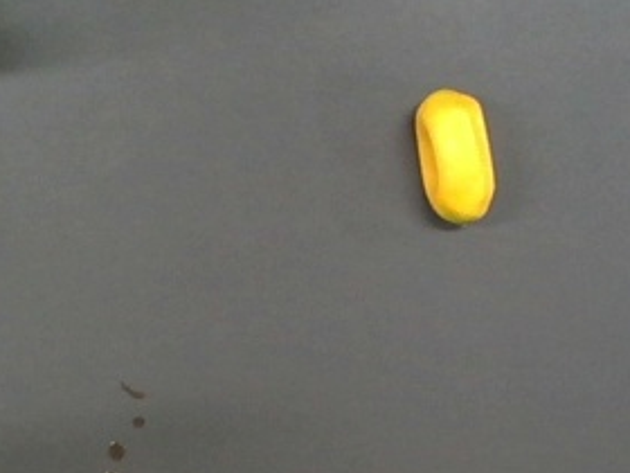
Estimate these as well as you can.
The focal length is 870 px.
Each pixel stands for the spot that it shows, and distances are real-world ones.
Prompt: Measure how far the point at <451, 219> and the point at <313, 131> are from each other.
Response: 11cm

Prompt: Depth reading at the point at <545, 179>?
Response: 57cm

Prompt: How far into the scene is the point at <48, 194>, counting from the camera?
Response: 59cm

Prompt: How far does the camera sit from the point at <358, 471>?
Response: 60cm

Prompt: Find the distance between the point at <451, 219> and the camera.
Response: 55cm

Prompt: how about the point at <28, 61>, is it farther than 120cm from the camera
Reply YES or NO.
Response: NO

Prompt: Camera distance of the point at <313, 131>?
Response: 57cm

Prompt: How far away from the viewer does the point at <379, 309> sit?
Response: 59cm

